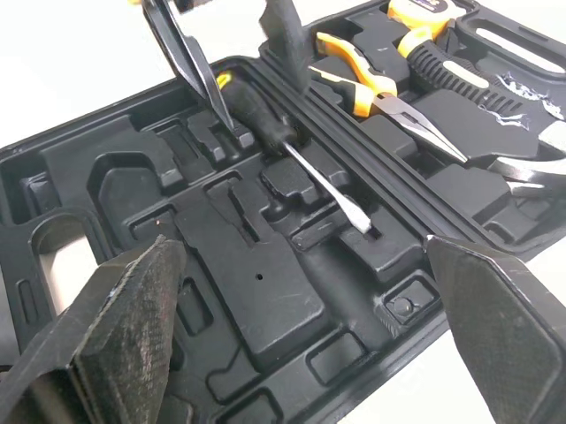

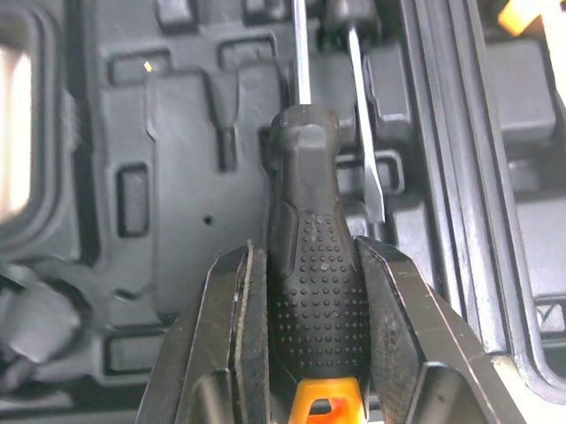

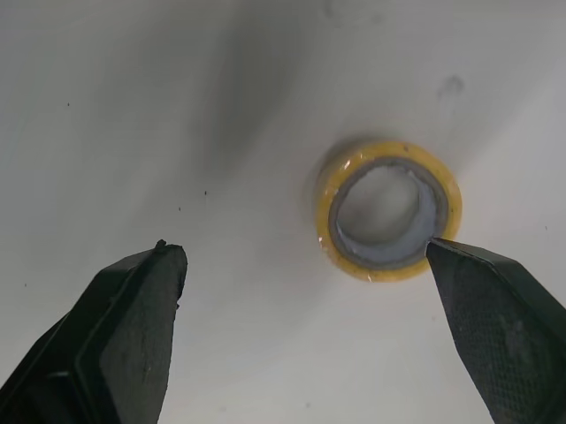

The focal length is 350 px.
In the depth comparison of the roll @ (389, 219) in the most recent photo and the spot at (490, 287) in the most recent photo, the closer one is the spot at (490, 287) in the most recent photo.
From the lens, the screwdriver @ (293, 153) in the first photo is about 20.3 centimeters away.
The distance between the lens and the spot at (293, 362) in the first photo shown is 14.1 centimeters.
